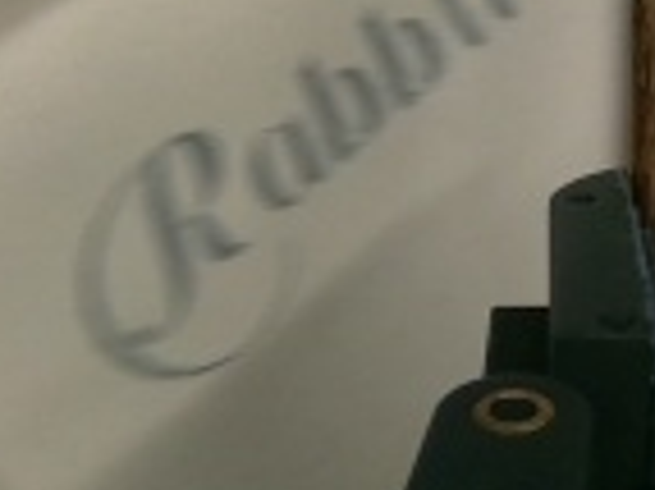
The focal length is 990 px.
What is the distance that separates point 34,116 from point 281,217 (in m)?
0.04

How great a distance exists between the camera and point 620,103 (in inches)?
6.26

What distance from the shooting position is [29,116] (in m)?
0.16

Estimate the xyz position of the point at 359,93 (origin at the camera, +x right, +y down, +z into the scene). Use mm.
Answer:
(6, -24, 162)

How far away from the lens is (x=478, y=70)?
0.16m

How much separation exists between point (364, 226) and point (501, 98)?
0.03 m

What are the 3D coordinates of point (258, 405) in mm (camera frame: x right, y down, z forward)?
(-9, 22, 147)

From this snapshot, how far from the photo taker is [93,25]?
16.7 centimetres

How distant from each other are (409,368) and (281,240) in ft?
0.09

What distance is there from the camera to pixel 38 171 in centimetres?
16.0

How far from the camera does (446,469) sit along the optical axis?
6.6cm

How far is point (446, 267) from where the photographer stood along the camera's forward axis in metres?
0.15

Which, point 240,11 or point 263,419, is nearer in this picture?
point 263,419

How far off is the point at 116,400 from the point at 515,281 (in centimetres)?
5.8

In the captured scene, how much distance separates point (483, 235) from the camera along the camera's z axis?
0.15 metres

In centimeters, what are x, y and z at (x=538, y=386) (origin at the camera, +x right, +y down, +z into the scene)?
(1.6, 1.1, 7.2)

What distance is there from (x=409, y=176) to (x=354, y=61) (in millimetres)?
22

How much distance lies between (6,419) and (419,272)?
59mm

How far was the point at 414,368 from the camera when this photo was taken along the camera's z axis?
148 mm
